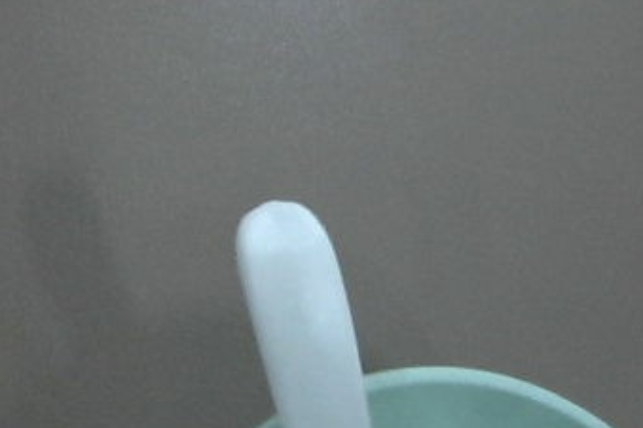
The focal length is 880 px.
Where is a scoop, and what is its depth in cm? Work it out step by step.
Location: (283, 249)
Edges: (279, 413), (364, 393)
Span in the image = sqrt((364 - 279)**2 + (413 - 393)**2) = 87 px
Actual span ~ 1.7 cm
Distance = focal length * actual span / span in the image = 880 * 1.7 / 87 = 17.2 cm
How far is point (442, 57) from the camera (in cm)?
27.3
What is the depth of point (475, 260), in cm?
25.1
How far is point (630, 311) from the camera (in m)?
0.263
